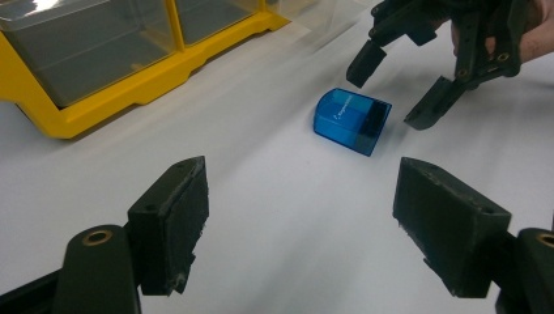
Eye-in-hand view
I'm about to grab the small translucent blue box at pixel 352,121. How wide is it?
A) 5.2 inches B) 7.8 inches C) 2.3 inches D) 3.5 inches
C
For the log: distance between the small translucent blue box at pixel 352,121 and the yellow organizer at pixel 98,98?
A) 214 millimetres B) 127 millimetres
A
